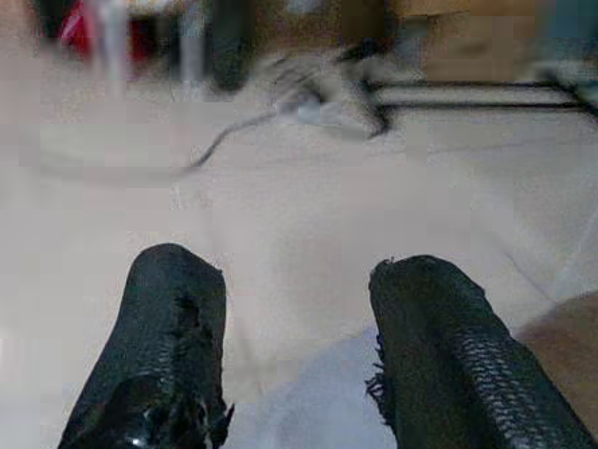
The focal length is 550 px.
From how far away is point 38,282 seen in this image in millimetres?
886

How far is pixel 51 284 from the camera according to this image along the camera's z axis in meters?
0.886

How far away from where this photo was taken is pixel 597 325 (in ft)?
1.404

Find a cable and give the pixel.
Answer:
(214,149)

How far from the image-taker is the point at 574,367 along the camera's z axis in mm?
385

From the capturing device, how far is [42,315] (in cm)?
84.0

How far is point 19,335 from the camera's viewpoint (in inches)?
31.93

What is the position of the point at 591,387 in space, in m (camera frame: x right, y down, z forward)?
(0.188, 0.105, 0.366)

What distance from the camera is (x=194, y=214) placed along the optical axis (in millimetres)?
1058

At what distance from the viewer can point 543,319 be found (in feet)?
1.483

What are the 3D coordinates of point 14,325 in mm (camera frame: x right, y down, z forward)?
(-447, 159, 822)
